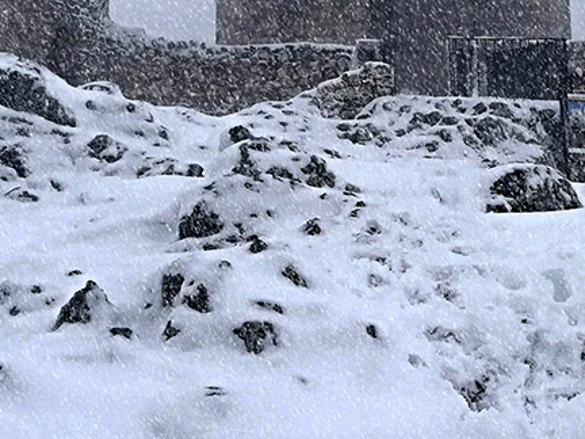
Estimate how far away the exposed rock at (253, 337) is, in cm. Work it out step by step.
Edges: (232, 332), (277, 332)
True span ≈ 18.4 cm
Apparent span = 277 − 232 = 45 px
Focal length ≈ 1080 px
Distance = focal length × true span ÷ apparent span = 1080 × 18.4 ÷ 45 = 441.6 cm
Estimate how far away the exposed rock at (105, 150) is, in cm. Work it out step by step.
Edges: (88, 141), (122, 157)
True span ≈ 29.8 cm
Apparent span = √((122 − 88)² + (157 − 141)²) = 38 px
Distance = focal length × true span ÷ apparent span = 1080 × 29.8 ÷ 38 = 846.9 cm
